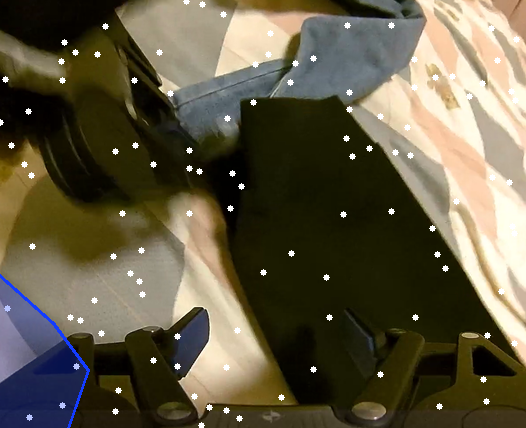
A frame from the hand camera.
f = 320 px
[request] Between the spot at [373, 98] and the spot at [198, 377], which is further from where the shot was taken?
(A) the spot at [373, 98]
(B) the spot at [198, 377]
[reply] (A)
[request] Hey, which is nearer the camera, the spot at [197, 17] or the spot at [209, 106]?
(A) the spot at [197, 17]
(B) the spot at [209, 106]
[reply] (B)
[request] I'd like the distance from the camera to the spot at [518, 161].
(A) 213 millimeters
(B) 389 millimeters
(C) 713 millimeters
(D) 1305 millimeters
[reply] (B)
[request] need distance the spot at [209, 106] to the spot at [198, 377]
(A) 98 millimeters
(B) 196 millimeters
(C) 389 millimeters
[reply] (B)
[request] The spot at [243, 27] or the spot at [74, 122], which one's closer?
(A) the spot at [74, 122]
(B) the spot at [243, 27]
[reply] (A)
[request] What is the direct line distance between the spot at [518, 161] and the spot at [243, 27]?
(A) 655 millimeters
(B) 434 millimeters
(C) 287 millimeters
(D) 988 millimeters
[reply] (B)
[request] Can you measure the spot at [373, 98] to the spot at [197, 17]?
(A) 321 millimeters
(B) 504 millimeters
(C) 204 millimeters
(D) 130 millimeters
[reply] (C)
